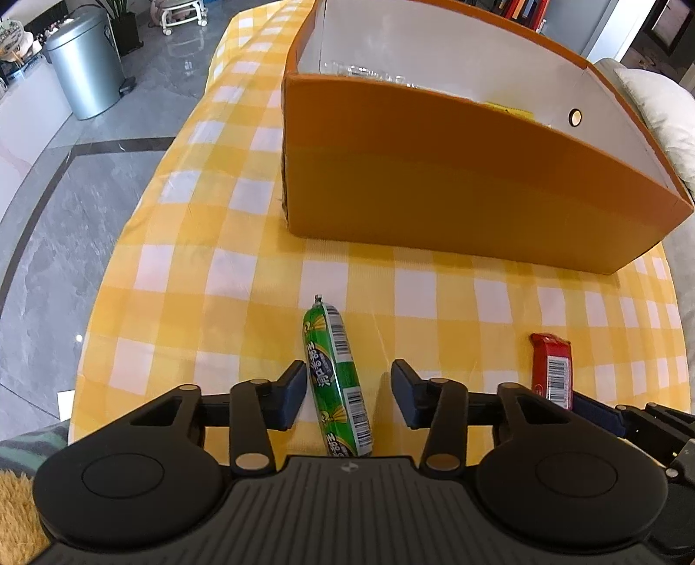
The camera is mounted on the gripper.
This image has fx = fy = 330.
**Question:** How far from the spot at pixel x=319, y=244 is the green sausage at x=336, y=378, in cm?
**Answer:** They're about 8.9cm apart.

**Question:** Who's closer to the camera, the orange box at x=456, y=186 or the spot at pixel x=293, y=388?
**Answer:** The spot at pixel x=293, y=388 is closer.

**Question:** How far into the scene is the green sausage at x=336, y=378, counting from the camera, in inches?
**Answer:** 5.8in or so.

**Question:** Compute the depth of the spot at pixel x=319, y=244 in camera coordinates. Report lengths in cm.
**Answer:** Close to 20.1cm.

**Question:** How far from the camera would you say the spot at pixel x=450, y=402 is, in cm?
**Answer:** I'd say 8.8cm.

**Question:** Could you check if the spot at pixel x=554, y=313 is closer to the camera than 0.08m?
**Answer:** No

